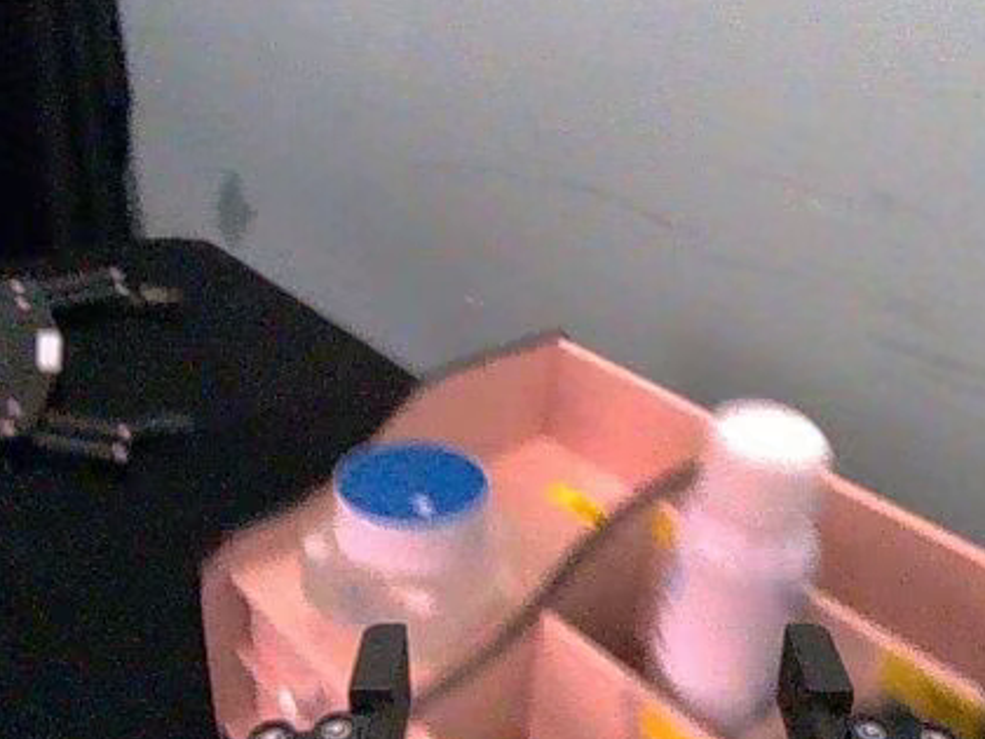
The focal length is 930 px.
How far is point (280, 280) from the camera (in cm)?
81.9
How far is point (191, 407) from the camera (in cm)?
61.8
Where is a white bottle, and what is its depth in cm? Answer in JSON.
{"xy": [742, 571], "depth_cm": 26.8}
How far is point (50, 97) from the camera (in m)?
0.887
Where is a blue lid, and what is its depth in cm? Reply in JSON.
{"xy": [409, 484], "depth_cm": 31.3}
